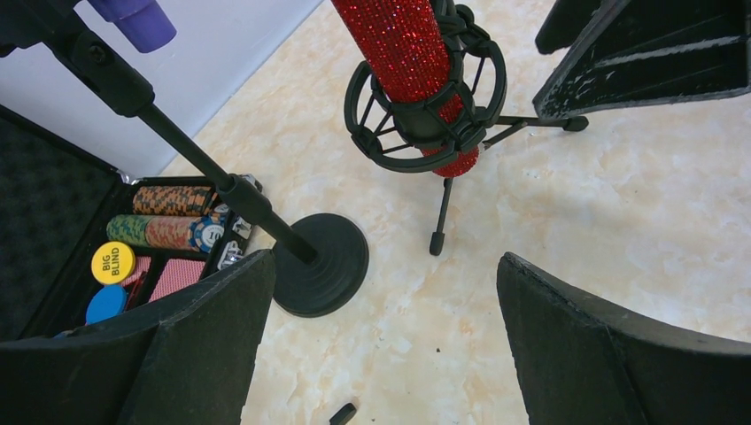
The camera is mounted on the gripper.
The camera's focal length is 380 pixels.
Q: Is the gripper pointing at the glittery red microphone tightly enough, meaning within 4 centimetres?
A: no
Q: Is the black tripod shock-mount stand seen at (426, 132) at a distance of less than 5.8 centimetres from the tips of the gripper fingers?
A: no
Q: Teleop check — nudging the hand 13 centimetres forward, would it still be short of the glittery red microphone?
A: no
